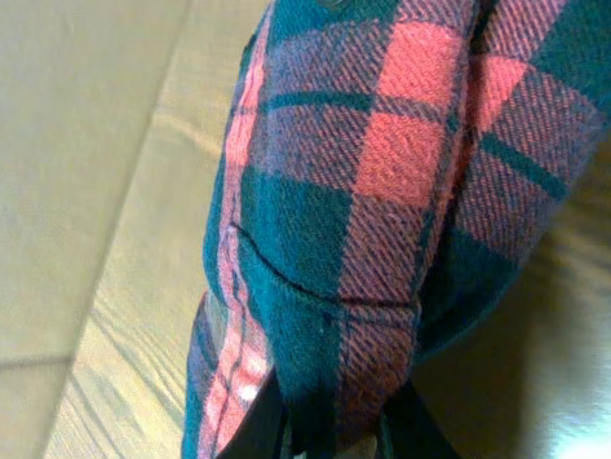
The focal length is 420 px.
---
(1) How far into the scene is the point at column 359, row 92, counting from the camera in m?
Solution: 0.065
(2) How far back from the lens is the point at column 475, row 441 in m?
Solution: 0.178
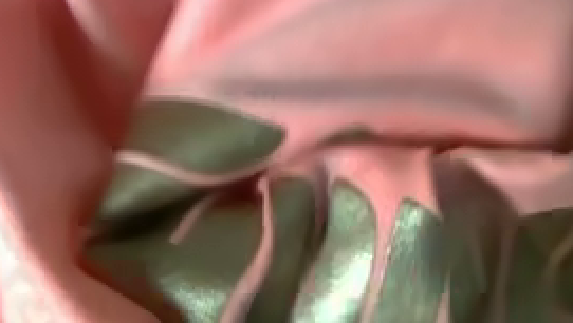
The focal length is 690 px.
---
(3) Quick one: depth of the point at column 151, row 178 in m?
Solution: 0.149
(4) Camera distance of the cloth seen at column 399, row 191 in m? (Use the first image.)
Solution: 0.065
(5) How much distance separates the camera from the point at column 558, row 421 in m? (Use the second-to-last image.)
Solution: 0.160
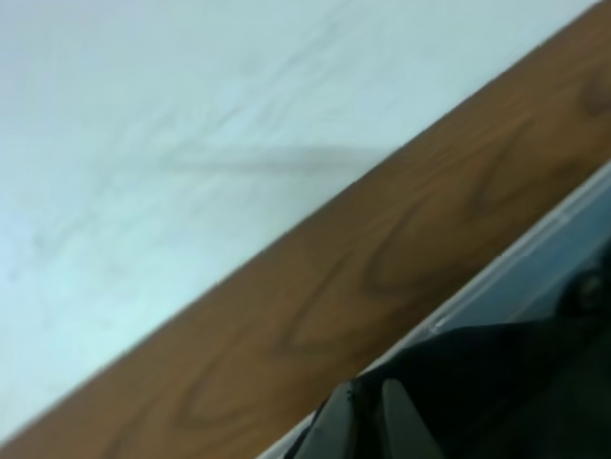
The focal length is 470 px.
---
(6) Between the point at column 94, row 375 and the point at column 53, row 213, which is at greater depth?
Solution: point at column 94, row 375
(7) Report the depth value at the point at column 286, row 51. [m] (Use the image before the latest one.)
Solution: 0.148
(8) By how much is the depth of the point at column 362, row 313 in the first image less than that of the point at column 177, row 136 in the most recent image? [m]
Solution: 0.265
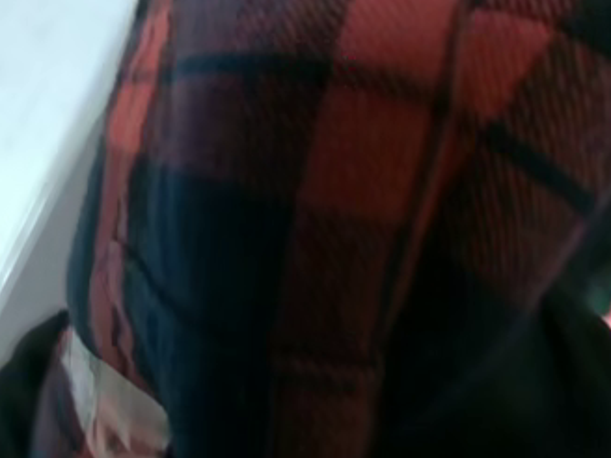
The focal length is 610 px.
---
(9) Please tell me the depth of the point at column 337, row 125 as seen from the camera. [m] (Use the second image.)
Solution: 0.148
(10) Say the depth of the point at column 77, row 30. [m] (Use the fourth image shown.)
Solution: 0.431
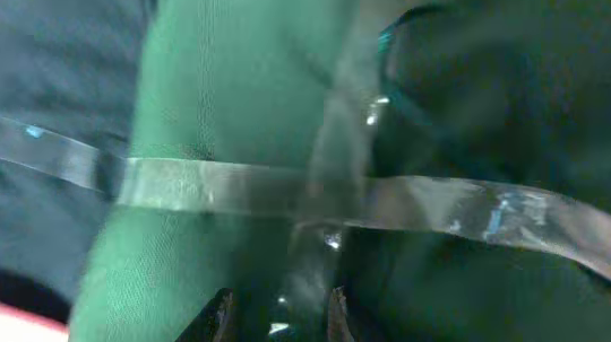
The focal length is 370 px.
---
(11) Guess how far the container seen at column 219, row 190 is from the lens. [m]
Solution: 0.097
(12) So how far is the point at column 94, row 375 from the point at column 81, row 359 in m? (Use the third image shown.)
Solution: 0.036
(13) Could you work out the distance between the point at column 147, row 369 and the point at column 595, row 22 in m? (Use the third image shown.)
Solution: 0.541
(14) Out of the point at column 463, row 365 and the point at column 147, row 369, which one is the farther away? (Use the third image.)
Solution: point at column 147, row 369
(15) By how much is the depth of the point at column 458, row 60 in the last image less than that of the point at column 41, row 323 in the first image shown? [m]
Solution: 0.289
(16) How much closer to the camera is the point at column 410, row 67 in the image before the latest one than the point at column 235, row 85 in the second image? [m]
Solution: 0.081
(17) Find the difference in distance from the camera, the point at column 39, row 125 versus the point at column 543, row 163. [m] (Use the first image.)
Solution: 0.273
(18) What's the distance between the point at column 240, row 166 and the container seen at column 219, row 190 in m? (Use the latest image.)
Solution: 0.009
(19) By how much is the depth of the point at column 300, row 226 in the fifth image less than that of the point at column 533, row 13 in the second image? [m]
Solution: 0.053
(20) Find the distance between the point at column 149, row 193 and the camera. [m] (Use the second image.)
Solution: 0.149
